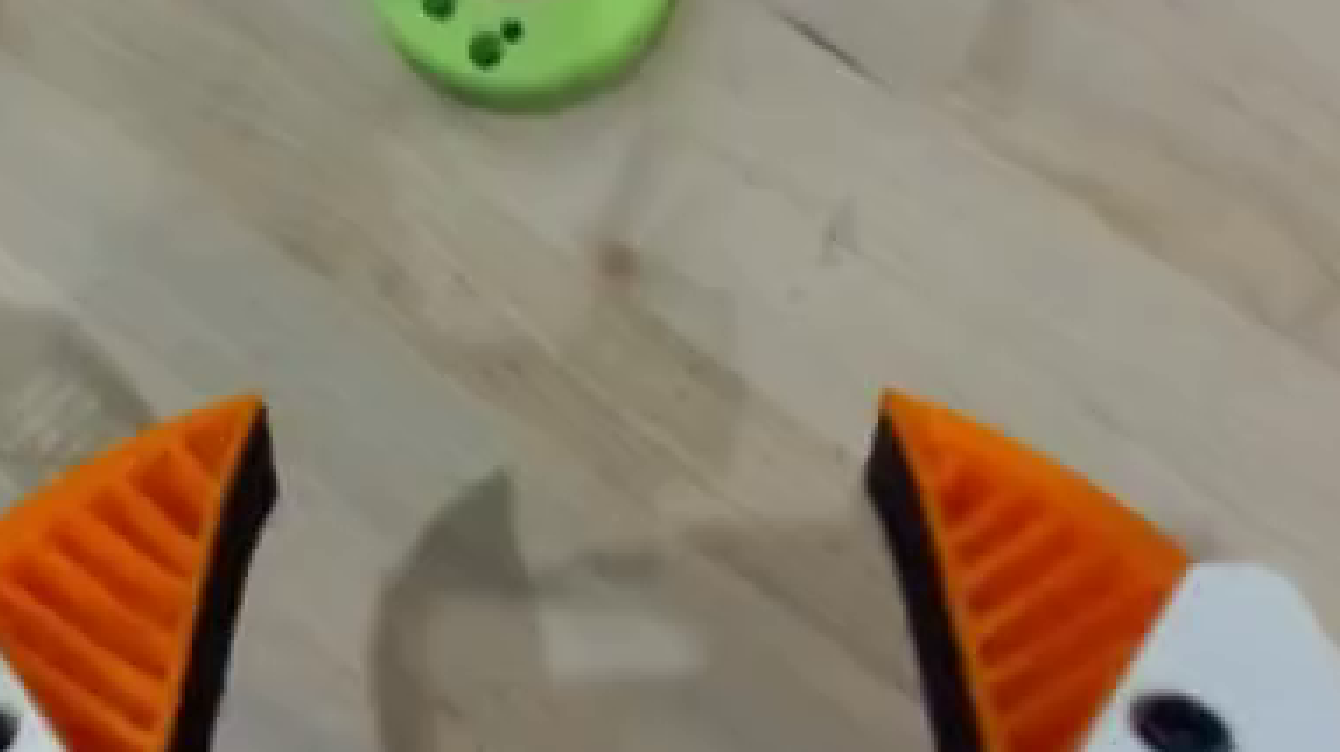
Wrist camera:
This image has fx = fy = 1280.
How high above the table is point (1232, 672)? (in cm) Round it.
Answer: 25
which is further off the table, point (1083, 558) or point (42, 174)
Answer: point (1083, 558)
